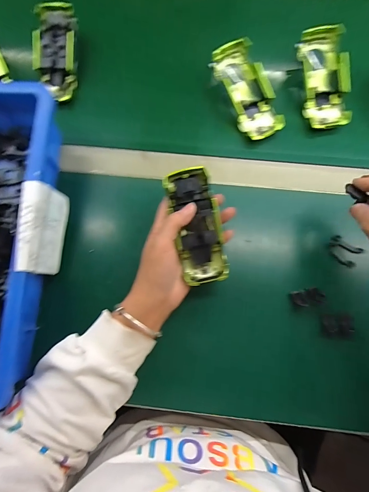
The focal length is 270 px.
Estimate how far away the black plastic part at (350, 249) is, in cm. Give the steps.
Opposite edges: (331, 237), (361, 254)
Physical span ≈ 4.5 cm
Span in the image = √((361 - 331)² + (254 - 237)²) = 34 px
Distance from the camera = focal length · physical span / span in the image = 270 · 4.5 / 34 = 35.7 cm
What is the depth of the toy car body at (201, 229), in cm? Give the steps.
Opposite edges: (184, 169), (210, 283)
Physical span ≈ 13.7 cm
Span in the image = √((210 - 184)² + (283 - 169)²) = 117 px
Distance from the camera = focal length · physical span / span in the image = 270 · 13.7 / 117 = 31.6 cm
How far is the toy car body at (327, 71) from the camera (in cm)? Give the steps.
Opposite edges: (320, 26), (329, 129)
Physical span ≈ 14.9 cm
Span in the image = √((329 - 320)² + (129 - 26)²) = 103 px
Distance from the camera = focal length · physical span / span in the image = 270 · 14.9 / 103 = 39.1 cm
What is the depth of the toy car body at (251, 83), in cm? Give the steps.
Opposite edges: (225, 44), (269, 137)
Physical span ≈ 14.9 cm
Span in the image = √((269 - 225)² + (137 - 44)²) = 103 px
Distance from the camera = focal length · physical span / span in the image = 270 · 14.9 / 103 = 39.1 cm
